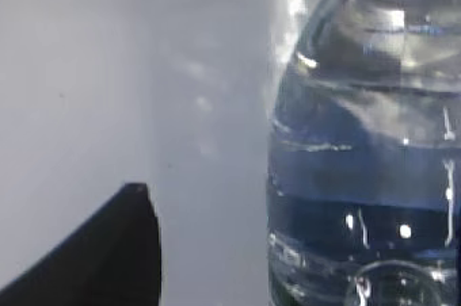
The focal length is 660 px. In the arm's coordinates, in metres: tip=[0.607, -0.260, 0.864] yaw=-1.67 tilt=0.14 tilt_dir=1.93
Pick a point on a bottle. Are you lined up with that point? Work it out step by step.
Bottle: pixel (397, 155)
Spot straight below the gripper: (330, 45)
Gap right in the image ≈ 0.018 m
Gap up in the image ≈ -0.005 m
Image right, in the arm's axes = (cos(yaw), sin(yaw)) = (cos(-1.67), sin(-1.67)) = (-0.099, -0.995)
Image up, in the arm's axes = (-sin(yaw), cos(yaw)) = (0.995, -0.099)
Move = gap right * image right + gap up * image up = 0.018 * (-0.099, -0.995) + (-0.005) * (0.995, -0.099) = (-0.007, -0.017) m
Goal = tip + move = (0.607, -0.260) + (-0.007, -0.017) = (0.600, -0.277) m
Length of the move = sqrt((-0.007)^2 + (-0.017)^2) = 0.018 m
Lined up (within 0.02 m)? 0.018 < 0.02, so yes
